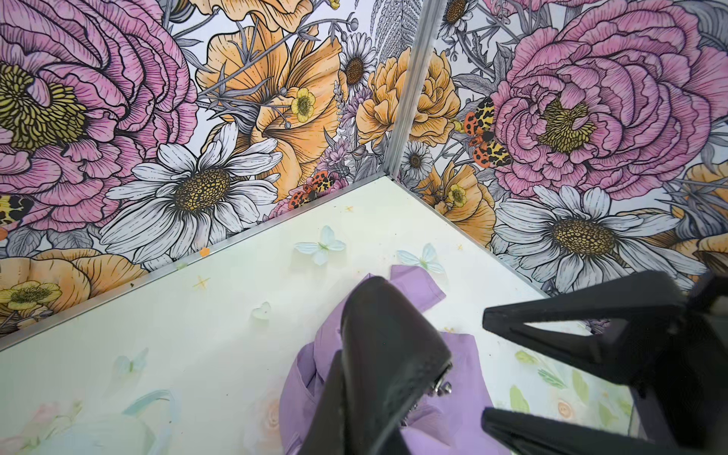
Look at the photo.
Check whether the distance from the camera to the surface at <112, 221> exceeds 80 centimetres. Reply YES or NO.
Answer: NO
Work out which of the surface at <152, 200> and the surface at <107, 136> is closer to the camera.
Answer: surface at <107, 136>
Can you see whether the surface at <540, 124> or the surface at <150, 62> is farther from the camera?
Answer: surface at <540, 124>
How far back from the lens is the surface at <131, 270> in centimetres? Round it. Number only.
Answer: 49
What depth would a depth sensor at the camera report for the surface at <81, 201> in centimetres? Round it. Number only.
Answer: 37
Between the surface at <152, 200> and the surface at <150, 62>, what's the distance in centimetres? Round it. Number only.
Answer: 21
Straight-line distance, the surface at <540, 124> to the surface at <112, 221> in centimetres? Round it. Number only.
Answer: 82
